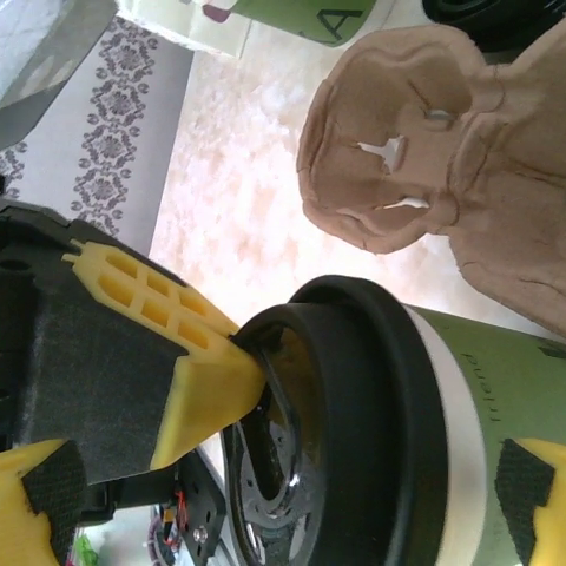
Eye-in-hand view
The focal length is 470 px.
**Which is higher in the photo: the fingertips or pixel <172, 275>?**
pixel <172, 275>

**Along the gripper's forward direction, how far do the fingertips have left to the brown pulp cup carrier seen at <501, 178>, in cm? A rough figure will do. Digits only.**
12

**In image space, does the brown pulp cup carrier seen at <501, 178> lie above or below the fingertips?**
above

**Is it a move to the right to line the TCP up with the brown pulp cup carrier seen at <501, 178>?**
yes

